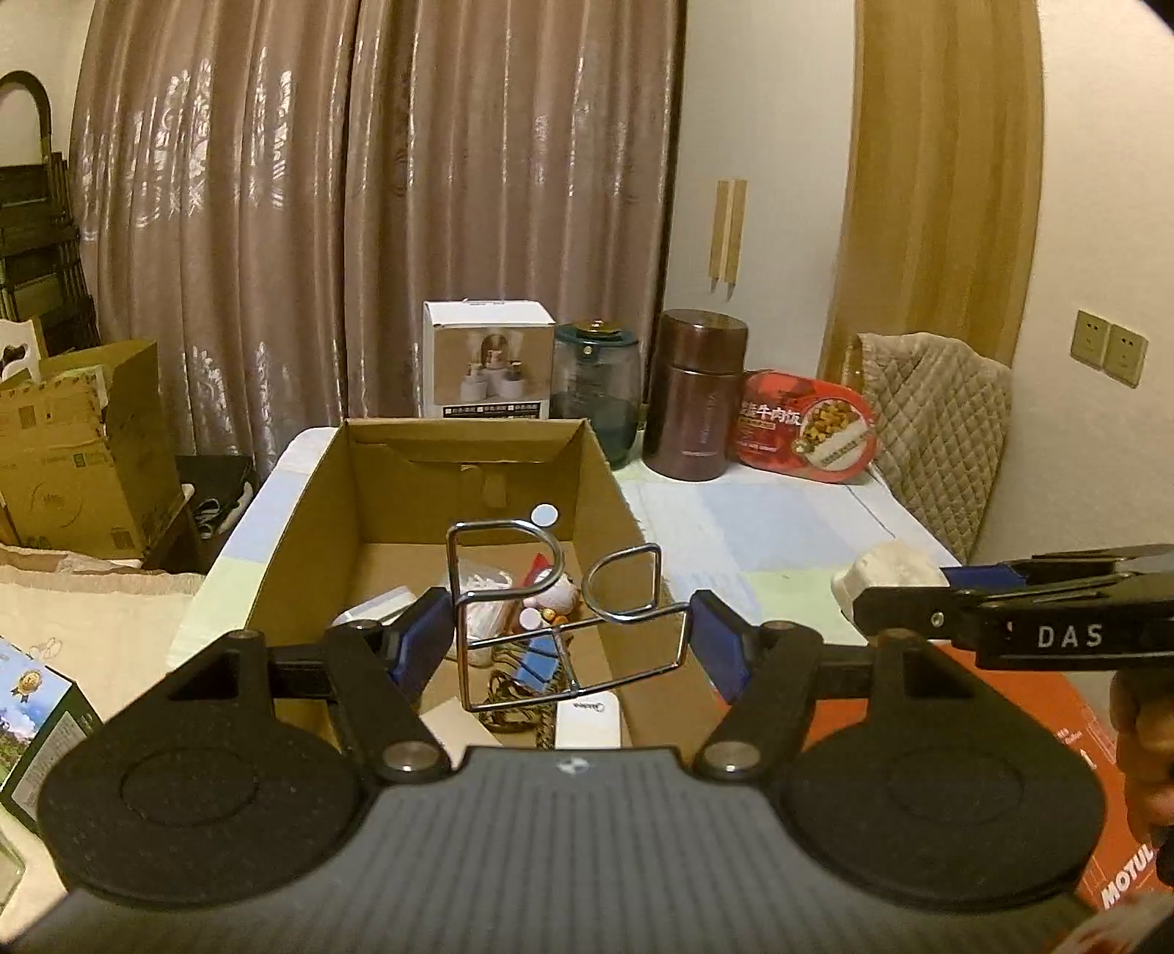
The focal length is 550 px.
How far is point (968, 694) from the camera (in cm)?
6.4
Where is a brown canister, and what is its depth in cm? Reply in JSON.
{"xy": [698, 393], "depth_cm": 62.6}
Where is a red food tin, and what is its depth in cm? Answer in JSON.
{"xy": [804, 430], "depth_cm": 67.8}
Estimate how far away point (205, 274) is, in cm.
125.1
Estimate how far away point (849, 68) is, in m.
0.577
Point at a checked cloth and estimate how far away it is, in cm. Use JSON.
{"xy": [771, 529], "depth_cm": 58.2}
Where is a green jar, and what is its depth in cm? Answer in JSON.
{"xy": [595, 382], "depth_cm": 62.2}
